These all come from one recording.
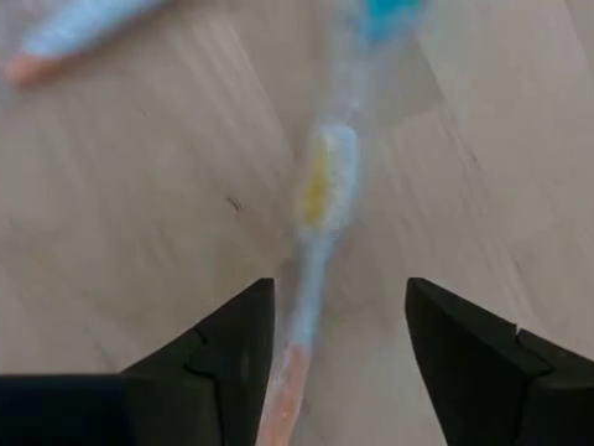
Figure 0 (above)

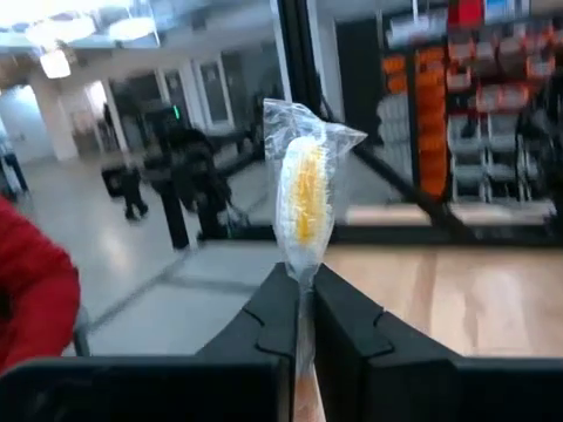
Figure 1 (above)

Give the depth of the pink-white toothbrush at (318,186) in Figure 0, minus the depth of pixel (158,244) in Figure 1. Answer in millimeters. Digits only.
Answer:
-3104
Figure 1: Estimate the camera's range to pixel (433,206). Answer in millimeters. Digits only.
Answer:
590
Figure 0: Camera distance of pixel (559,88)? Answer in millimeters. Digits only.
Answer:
120
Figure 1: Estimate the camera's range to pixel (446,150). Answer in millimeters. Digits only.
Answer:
2190
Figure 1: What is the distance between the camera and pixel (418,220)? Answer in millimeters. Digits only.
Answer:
664
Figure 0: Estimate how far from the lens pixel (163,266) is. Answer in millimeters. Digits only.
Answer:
118
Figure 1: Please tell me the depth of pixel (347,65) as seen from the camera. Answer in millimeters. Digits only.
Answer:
3374
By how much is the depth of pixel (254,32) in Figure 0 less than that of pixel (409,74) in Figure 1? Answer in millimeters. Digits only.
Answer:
2172
